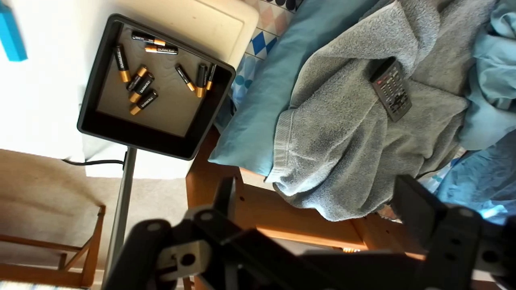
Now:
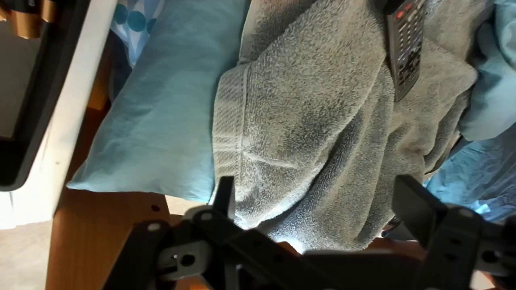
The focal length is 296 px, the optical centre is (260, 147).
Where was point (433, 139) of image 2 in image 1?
[429, 147]
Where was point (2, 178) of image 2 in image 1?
[185, 155]
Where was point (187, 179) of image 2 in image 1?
[259, 162]
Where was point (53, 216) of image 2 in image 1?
[186, 176]
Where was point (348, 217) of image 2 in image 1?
[354, 194]
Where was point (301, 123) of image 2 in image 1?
[319, 138]
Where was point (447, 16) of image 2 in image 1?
[435, 66]
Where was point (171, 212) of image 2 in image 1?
[244, 181]
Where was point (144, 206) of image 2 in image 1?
[230, 175]
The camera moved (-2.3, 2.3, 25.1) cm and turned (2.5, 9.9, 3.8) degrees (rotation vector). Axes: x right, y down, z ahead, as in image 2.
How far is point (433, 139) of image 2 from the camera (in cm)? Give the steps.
Match in image 1: (429, 147)
Lens distortion: small
With the camera's turn undone = (429, 147) rotated by (-2.5, -9.9, -3.8) degrees = (367, 151)
Parallax in x = 367 - 433 = -66 px
Pixels from centre = 367 - 260 = 107 px
Depth = (focal length * move right - pixels from centre * move ahead) / parallax = (296 * (-2.3) - 107 * 25.1) / (-66) = (-680.8 - 2685.7) / (-66) = -3366.5 / (-66) = 51.0 cm
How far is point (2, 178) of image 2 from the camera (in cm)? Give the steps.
Match in image 1: (185, 155)
Lens distortion: small
With the camera's turn undone = (185, 155) rotated by (-2.5, -9.9, -3.8) degrees = (128, 176)
Parallax in x = 128 - 2 = 126 px
Pixels from centre = 128 - 260 = -132 px
Depth = (focal length * move right - pixels from centre * move ahead) / parallax = (296 * (-2.3) - (-132) * 25.1) / 126 = (-680.8 - (-3313.2)) / 126 = 2632.4 / 126 = 20.9 cm
